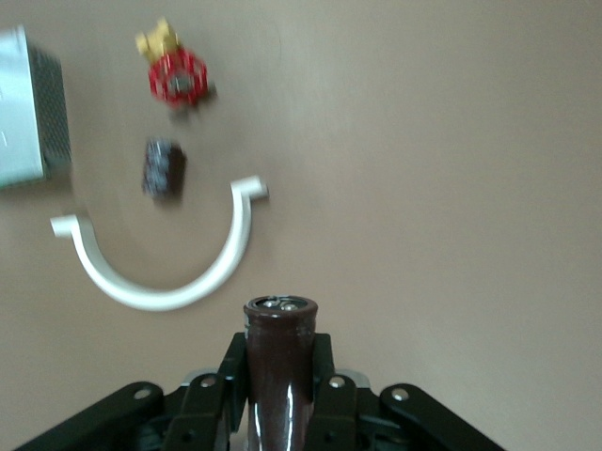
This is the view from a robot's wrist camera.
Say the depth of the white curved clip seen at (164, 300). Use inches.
The camera sees the white curved clip seen at (164, 300) at a depth of 12.4 inches.
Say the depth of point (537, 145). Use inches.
The camera sees point (537, 145) at a depth of 12.1 inches.
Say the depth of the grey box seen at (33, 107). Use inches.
The camera sees the grey box seen at (33, 107) at a depth of 12.6 inches.
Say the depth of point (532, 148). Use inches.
The camera sees point (532, 148) at a depth of 12.1 inches.
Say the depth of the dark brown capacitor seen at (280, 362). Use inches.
The camera sees the dark brown capacitor seen at (280, 362) at a depth of 5.4 inches.
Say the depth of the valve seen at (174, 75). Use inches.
The camera sees the valve seen at (174, 75) at a depth of 11.9 inches.
